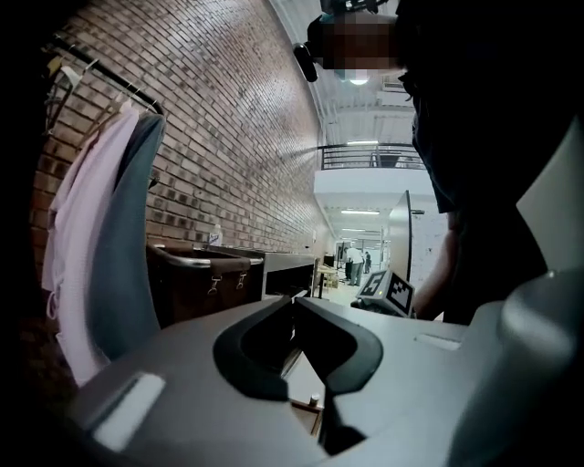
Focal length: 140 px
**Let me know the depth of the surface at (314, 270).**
1209 millimeters

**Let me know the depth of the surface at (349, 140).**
4361 millimeters

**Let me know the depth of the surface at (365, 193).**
2817 millimeters

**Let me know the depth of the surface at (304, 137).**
2364 millimeters

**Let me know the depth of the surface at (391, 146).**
2745 millimeters

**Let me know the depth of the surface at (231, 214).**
930 millimeters

